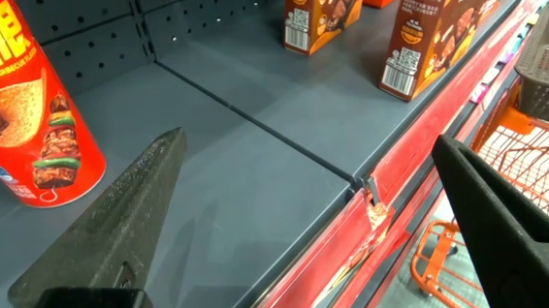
What distance separates the spot at pixel <163, 53> from the grey shelf board at <255, 156>? Around 202 mm
Estimate the true distance between the spot at pixel <194, 233> and the spot at pixel <211, 50>. Around 250 mm
What's the distance between the spot at pixel <5, 190> and the spot at pixel <449, 163>? Around 321 mm
